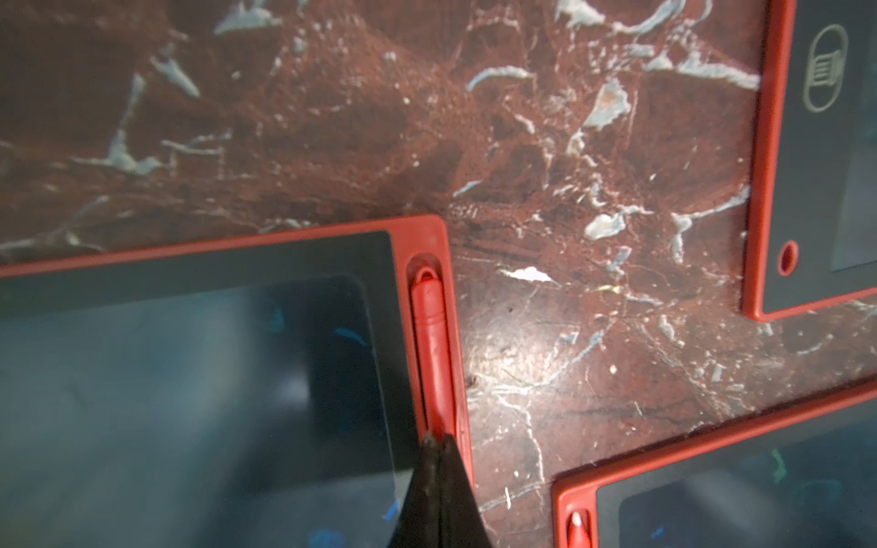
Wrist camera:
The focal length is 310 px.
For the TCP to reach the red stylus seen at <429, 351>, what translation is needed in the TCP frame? 0.1 in left, 1.1 in up, 0.3 in forward
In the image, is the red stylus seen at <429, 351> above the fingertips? Yes
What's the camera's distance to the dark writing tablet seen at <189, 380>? 3.3 in
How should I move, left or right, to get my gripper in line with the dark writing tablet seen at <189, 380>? Left
